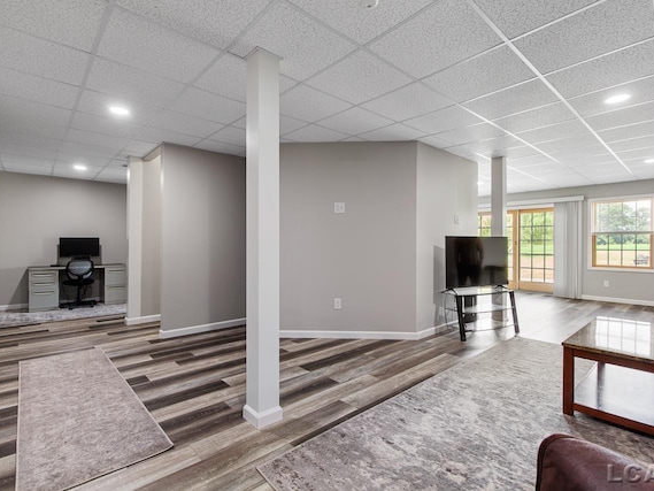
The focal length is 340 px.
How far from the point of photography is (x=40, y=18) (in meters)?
1.93

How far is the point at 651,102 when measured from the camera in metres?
3.10

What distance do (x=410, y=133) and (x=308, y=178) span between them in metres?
1.32

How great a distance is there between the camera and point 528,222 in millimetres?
8526

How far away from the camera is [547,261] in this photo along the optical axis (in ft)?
26.9

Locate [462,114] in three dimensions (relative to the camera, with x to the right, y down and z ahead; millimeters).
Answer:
(1325, -1283, 3399)

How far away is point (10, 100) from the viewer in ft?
9.77

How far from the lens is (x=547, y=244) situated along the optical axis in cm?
817

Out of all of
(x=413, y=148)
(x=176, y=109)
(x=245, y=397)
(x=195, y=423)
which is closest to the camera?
(x=195, y=423)

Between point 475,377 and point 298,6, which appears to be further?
point 475,377

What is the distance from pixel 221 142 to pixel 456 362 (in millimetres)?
3720

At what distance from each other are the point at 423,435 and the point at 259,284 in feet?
4.60

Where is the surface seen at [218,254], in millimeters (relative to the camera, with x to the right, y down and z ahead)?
(-1537, 131, 4858)

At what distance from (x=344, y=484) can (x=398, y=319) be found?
271 centimetres

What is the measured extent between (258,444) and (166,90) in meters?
2.76

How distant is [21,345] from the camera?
3.98 m

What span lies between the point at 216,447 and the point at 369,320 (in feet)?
8.53

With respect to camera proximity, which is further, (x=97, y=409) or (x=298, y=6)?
(x=97, y=409)

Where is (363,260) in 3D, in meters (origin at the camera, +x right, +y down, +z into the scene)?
(0.46, 0.19, 4.33)

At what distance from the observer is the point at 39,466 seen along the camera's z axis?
183cm

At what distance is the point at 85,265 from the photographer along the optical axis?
20.3 feet

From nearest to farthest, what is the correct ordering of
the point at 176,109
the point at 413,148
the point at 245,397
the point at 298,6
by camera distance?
the point at 298,6, the point at 245,397, the point at 176,109, the point at 413,148

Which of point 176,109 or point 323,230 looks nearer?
point 176,109
